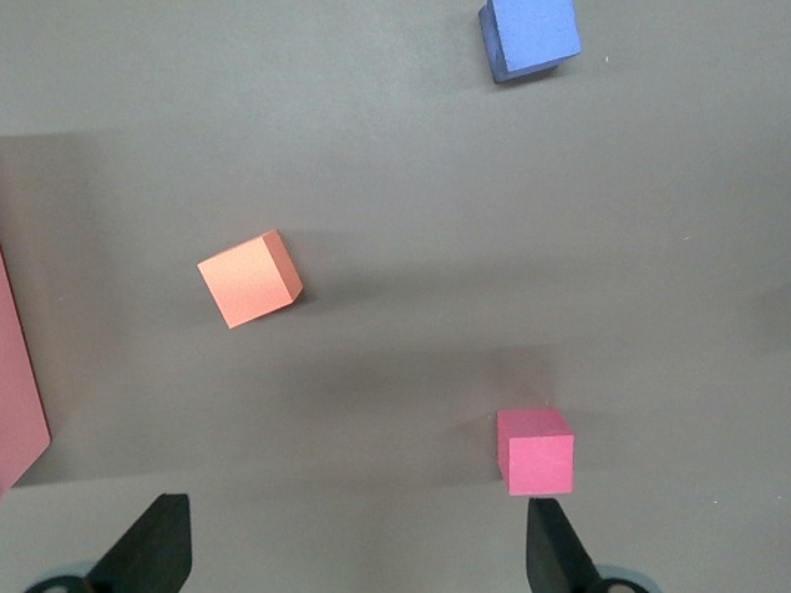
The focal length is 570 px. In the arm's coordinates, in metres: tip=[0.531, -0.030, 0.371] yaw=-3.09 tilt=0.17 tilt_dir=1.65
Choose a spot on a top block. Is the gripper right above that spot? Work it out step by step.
Top block: pixel (529, 21)
Where the gripper would land: (383, 256)
Error right in the picture ≈ 0.116 m
Error up in the picture ≈ 0.188 m
Picture right, in the arm's axes = (cos(yaw), sin(yaw)) = (cos(-3.09), sin(-3.09)) = (-0.999, -0.052)
Picture up, in the arm's axes = (-sin(yaw), cos(yaw)) = (0.052, -0.999)
Move = error right × picture right + error up × picture up = 0.116 × (-0.999, -0.052) + 0.188 × (0.052, -0.999) = (-0.106, -0.194) m
New position = tip + move = (0.531, -0.030) + (-0.106, -0.194) = (0.425, -0.224) m
Distance to move = √((-0.106)² + (-0.194)²) = 0.221 m
Lined up (within 0.02 m)? 0.221 ≥ 0.02, so no
